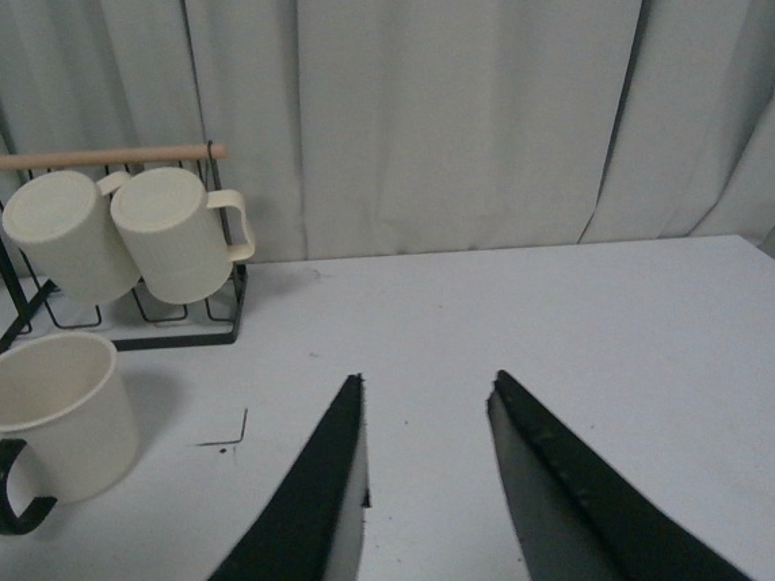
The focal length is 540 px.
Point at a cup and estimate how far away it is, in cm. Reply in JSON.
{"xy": [50, 397], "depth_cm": 40.5}
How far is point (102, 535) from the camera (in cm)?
35.4
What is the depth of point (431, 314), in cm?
55.9
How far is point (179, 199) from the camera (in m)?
0.432
